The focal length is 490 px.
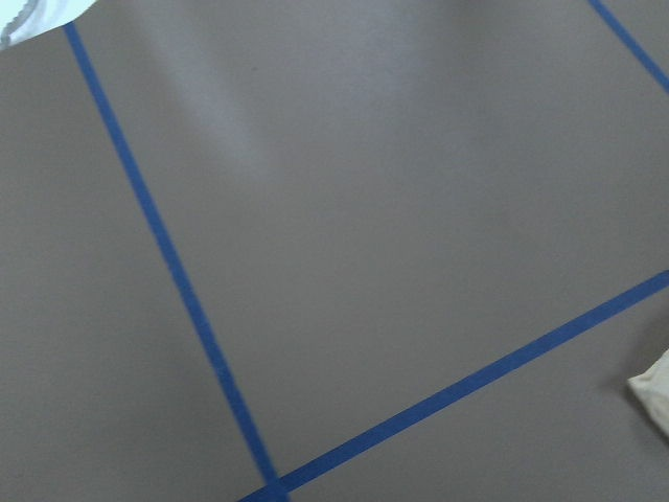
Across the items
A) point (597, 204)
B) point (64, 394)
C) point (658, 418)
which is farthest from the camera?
point (597, 204)

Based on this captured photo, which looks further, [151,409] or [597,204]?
[597,204]

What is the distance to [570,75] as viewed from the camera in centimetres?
37.6

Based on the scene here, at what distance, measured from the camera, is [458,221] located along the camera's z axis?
0.346 m

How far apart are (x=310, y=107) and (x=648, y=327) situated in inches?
11.16

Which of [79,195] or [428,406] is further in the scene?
[79,195]

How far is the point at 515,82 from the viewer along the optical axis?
1.236 feet

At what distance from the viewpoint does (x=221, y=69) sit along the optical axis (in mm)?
389

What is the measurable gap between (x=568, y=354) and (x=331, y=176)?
201 mm

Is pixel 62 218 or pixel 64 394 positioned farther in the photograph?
pixel 62 218

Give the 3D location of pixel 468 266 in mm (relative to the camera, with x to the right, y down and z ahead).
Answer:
(92, 9, 336)

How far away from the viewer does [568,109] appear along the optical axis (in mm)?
368

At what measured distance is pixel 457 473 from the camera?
29.8cm

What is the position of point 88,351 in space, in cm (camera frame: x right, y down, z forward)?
(-16.6, 6.6, 32.8)

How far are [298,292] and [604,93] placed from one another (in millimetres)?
278

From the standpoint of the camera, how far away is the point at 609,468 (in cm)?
29.5

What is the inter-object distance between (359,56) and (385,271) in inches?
6.99

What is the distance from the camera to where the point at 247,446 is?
1.009 ft

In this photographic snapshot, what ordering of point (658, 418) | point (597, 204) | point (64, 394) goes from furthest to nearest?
point (597, 204)
point (64, 394)
point (658, 418)

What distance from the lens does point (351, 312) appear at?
1.081 ft

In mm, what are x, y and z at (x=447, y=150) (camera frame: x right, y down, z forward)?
(84, -77, 362)

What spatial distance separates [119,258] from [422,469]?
0.248 metres

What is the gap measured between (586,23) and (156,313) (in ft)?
1.314
